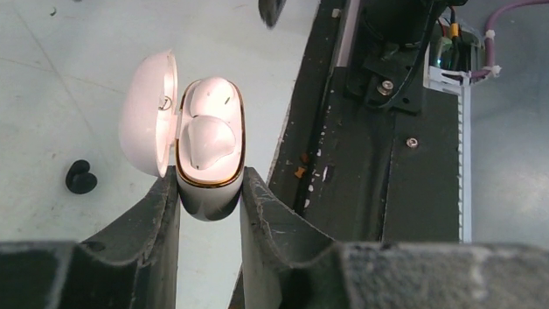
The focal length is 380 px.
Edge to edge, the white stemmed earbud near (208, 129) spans 1.4 cm.
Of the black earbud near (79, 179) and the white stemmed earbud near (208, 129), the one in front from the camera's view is the white stemmed earbud.
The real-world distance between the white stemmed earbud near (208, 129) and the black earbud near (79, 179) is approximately 19.7 cm.
